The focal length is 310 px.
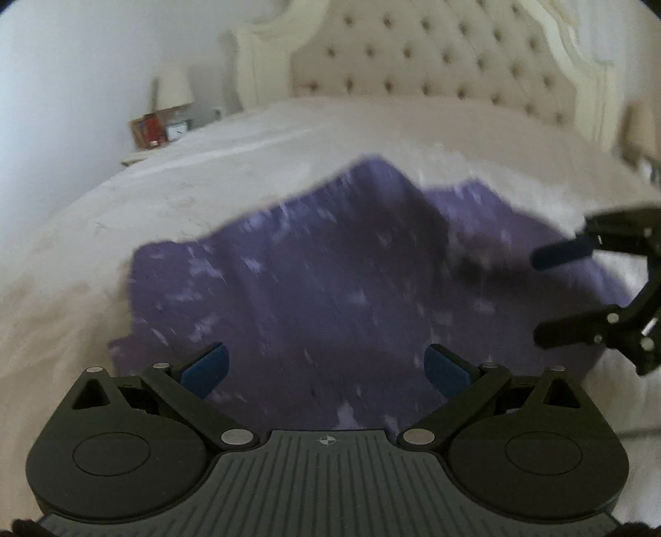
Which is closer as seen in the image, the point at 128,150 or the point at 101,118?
the point at 101,118

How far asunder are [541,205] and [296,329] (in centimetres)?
47.9

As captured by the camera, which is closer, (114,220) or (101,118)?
(114,220)

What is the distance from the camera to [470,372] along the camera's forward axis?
3.73 inches

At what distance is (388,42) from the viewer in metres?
0.96

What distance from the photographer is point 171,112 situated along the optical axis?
3.909 feet

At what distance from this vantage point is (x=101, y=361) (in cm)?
19.3

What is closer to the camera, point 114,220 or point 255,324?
point 255,324

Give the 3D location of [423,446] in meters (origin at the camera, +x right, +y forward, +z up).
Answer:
(0.021, 0.058, -0.037)

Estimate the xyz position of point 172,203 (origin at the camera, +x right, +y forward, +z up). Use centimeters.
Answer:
(-24.0, 42.6, 11.8)

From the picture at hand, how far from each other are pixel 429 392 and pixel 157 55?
1.78 metres

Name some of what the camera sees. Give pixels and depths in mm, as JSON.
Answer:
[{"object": "lamp", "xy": [173, 89], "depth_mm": 1150}, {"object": "tufted cream headboard", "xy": [434, 66], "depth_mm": 968}, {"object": "cream bedspread", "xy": [123, 215], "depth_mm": 399}]

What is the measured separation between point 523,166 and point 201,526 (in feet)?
2.55

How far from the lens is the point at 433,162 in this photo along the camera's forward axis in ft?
1.88

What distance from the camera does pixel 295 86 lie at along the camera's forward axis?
117.3 centimetres

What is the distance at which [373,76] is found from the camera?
1.07 m

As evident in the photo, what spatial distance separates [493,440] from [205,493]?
5.9cm

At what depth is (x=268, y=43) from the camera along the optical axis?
106.3 cm
